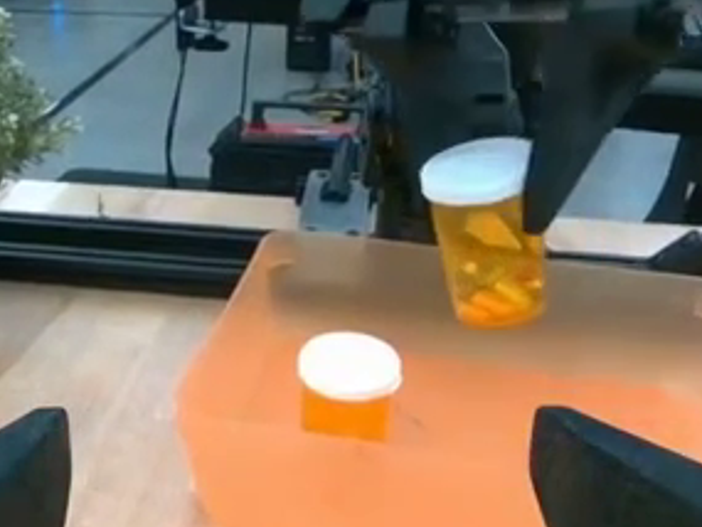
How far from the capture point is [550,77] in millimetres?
287

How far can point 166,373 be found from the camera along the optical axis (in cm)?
44.5

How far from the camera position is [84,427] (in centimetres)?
39.6

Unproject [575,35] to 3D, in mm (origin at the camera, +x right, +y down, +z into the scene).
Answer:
(72, -75, 281)

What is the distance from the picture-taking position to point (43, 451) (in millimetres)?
89

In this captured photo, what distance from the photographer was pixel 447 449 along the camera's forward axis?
40.0cm

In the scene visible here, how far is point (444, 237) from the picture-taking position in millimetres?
316

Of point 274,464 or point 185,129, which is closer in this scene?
point 274,464

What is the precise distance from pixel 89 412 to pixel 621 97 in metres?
0.290

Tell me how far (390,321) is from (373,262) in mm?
38

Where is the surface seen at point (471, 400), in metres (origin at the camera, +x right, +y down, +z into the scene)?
(0.063, 0.074, 0.439)

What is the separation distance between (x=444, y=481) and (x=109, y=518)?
0.496ft

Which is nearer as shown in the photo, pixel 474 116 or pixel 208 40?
pixel 474 116

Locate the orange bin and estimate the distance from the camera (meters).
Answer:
(671, 385), 0.457 meters

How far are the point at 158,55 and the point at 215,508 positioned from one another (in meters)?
4.060

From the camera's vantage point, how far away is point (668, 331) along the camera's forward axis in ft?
1.485

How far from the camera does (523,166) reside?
0.307 meters
